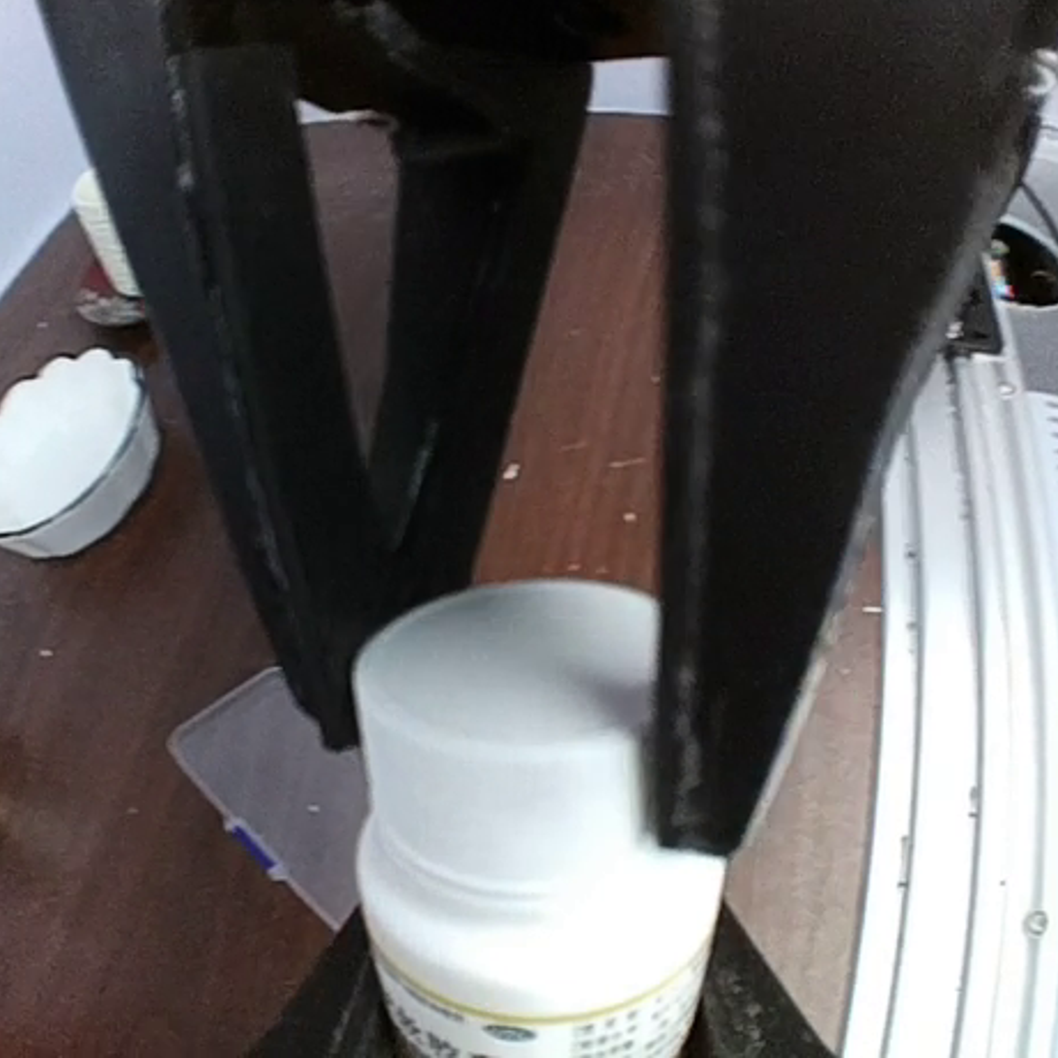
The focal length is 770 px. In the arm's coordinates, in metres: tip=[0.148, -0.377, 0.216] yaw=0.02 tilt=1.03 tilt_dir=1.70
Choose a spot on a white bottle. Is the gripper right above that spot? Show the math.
White bottle: pixel (537, 925)
Spot straight below the gripper: (541, 930)
Offset right in the image ~ 0.007 m
Offset up in the image ~ -0.003 m
Image right, in the arm's axes = (cos(yaw), sin(yaw)) = (cos(0.02), sin(0.02)) = (1.000, 0.020)
Image up, in the arm's axes = (-sin(yaw), cos(yaw)) = (-0.020, 1.000)
Move = offset right * image right + offset up * image up = 0.007 * (1.000, 0.020) + (-0.003) * (-0.020, 1.000) = (0.007, -0.003) m
New position = tip + move = (0.148, -0.377) + (0.007, -0.003) = (0.155, -0.380) m
Length of the move = sqrt(0.007**2 + (-0.003)**2) = 0.008 m
Lined up (within 0.02 m)? 0.008 < 0.02, so yes
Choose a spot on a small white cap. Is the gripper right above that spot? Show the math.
Small white cap: pixel (504, 695)
Spot straight below the gripper: (541, 930)
Offset right in the image ~ 0.006 m (as if seen from straight overhead; perspective puts the point's pixel left of the landing spot)
Offset up in the image ~ 0.012 m
Image right, in the arm's axes = (cos(yaw), sin(yaw)) = (cos(0.02), sin(0.02)) = (1.000, 0.020)
Image up, in the arm's axes = (-sin(yaw), cos(yaw)) = (-0.020, 1.000)
Move = offset right * image right + offset up * image up = 0.006 * (1.000, 0.020) + 0.012 * (-0.020, 1.000) = (0.006, 0.012) m
New position = tip + move = (0.148, -0.377) + (0.006, 0.012) = (0.154, -0.365) m
Length of the move = sqrt(0.006**2 + 0.012**2) = 0.013 m
Lined up (within 0.02 m)? 0.013 < 0.02, so yes
